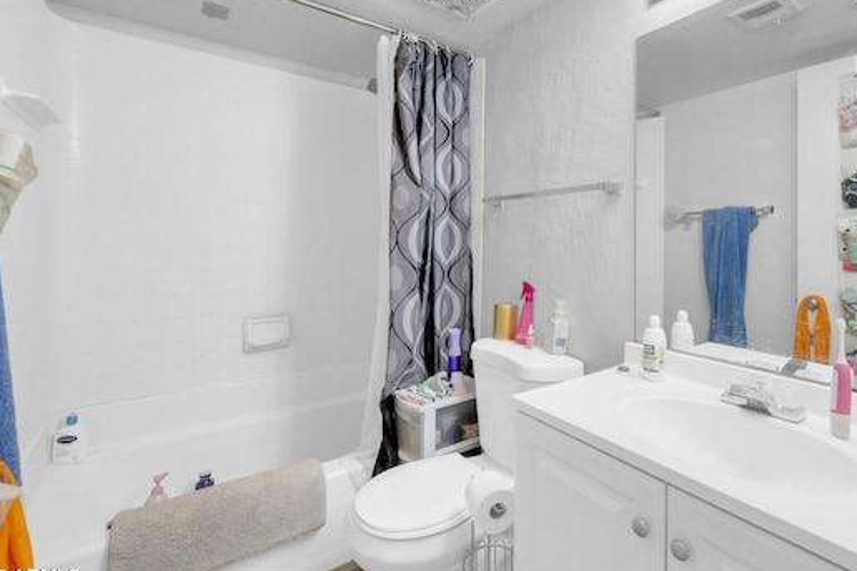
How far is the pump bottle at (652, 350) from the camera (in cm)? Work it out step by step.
Opposite edges: (654, 314), (653, 379)
True size ≈ 18.8 cm
Size in pixels = √((654 - 653)² + (379 - 314)²) = 65 px
Focal length ≈ 430 px
Distance from the camera = focal length · true size / size in pixels = 430 · 18.8 / 65 = 124.4 cm
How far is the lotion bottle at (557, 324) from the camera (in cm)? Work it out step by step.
Opposite edges: (561, 299), (555, 354)
True size ≈ 20.4 cm
Size in pixels = √((561 - 555)² + (354 - 299)²) = 55 px
Distance from the camera = focal length · true size / size in pixels = 430 · 20.4 / 55 = 159.5 cm
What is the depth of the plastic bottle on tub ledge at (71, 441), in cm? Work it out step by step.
Opposite edges: (70, 413), (70, 464)
True size ≈ 20.2 cm
Size in pixels = 464 - 413 = 51 px
Distance from the camera = focal length · true size / size in pixels = 430 · 20.2 / 51 = 170.3 cm
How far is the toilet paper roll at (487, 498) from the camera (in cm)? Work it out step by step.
Opposite edges: (489, 469), (489, 535)
True size ≈ 17.7 cm
Size in pixels = 535 - 469 = 66 px
Distance from the camera = focal length · true size / size in pixels = 430 · 17.7 / 66 = 115.3 cm
